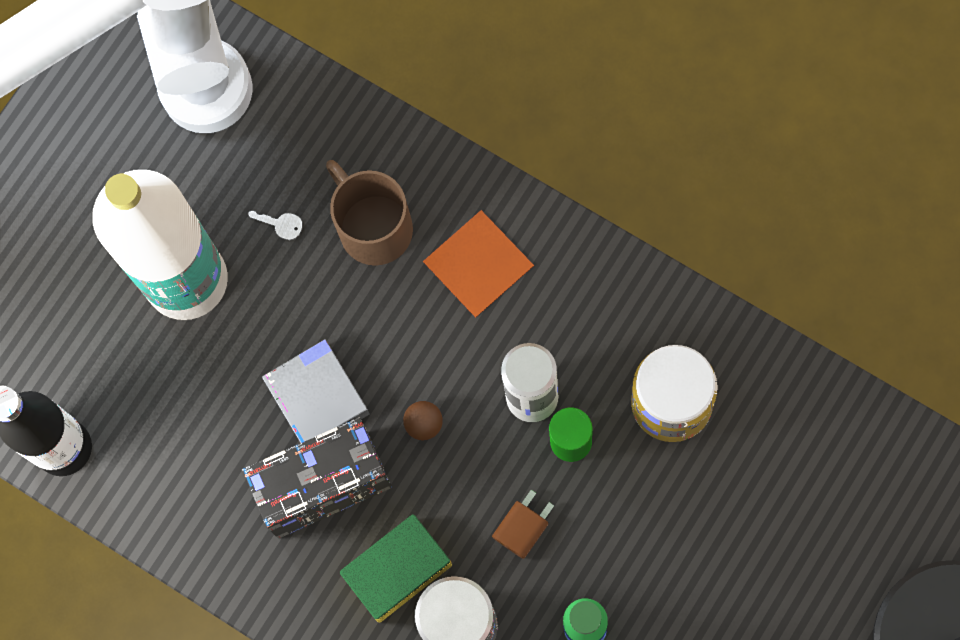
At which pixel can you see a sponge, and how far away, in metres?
(396, 568), 2.050 metres

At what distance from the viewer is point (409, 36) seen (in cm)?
320.8

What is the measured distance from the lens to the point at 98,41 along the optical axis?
7.338ft

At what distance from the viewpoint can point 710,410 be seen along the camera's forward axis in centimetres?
203.1

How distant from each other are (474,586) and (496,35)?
1.415 meters

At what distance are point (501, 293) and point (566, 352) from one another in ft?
0.300

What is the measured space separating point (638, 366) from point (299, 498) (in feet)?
1.168

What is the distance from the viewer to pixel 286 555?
209.3 centimetres

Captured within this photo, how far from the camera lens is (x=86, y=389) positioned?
7.035ft

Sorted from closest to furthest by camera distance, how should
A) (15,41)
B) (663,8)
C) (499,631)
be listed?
1. (15,41)
2. (499,631)
3. (663,8)

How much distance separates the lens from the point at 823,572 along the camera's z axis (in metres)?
2.062

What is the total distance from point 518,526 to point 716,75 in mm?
1282

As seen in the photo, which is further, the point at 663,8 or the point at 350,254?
the point at 663,8

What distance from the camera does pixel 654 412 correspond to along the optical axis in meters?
2.009

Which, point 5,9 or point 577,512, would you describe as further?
point 5,9

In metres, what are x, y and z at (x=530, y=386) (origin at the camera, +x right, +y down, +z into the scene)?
(0.048, 0.064, 1.985)

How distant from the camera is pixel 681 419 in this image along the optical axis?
200.7 cm

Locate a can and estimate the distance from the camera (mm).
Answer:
(530, 382), 1986 mm

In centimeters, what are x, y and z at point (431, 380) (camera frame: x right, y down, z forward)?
(-5.0, 6.2, 212.9)
